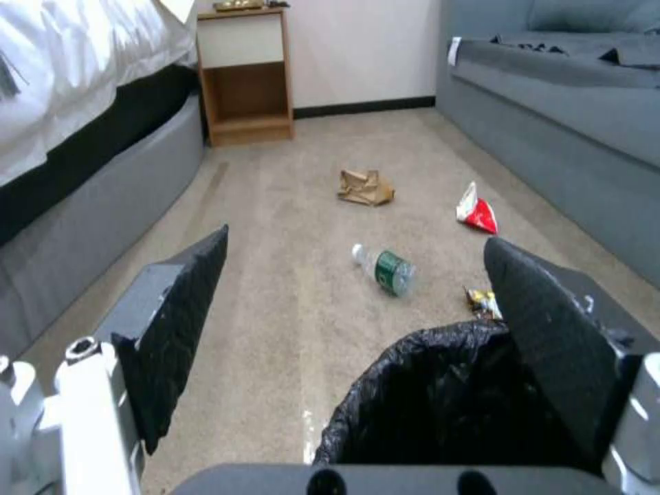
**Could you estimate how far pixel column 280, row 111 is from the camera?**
That's 69.9 inches.

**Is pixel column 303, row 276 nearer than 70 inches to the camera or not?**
Yes.

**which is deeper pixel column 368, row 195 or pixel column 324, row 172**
Pixel column 324, row 172 lies farther out.

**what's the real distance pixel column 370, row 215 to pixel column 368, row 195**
Roughly 2.7 inches in a straight line.

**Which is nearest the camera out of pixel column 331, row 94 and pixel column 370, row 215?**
Pixel column 370, row 215 is nearer the lens.

